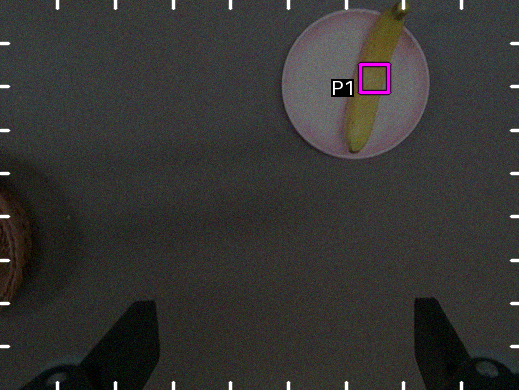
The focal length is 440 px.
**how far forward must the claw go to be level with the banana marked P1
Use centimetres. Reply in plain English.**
40.6 cm more.

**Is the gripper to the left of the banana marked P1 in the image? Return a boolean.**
true

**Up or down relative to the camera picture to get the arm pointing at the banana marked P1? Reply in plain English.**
Up, toward the banana marked P1.

